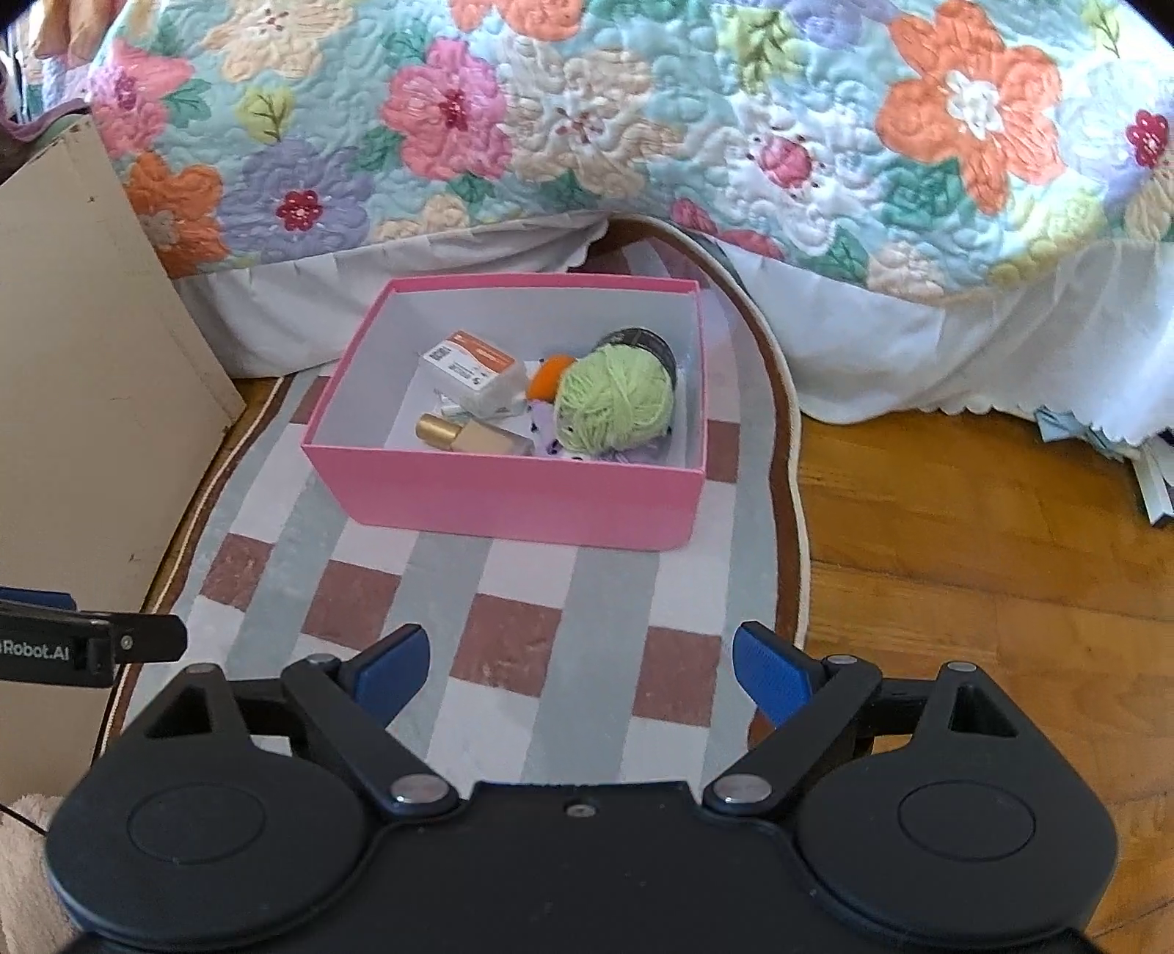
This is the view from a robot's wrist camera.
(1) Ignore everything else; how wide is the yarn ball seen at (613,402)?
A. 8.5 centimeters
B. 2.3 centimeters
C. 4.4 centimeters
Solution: A
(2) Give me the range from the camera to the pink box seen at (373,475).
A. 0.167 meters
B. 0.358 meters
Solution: B
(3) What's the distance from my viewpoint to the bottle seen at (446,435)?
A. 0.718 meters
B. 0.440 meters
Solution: B
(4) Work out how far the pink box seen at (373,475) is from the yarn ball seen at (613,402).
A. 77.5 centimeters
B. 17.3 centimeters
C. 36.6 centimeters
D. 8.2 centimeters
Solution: B
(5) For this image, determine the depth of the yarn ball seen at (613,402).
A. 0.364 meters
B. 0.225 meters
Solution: A
